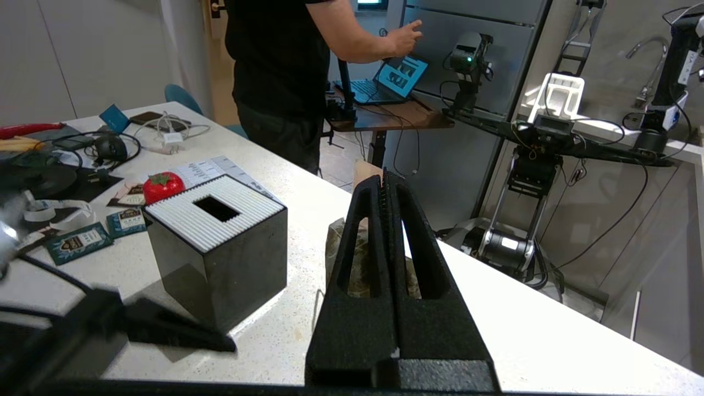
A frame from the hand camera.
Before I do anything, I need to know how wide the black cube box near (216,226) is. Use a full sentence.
For the black cube box near (216,226), the width is 0.201 m.
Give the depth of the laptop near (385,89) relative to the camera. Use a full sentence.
In camera coordinates, the laptop near (385,89) has a depth of 1.650 m.
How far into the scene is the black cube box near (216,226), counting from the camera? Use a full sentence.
The z-distance from the camera to the black cube box near (216,226) is 0.449 m.
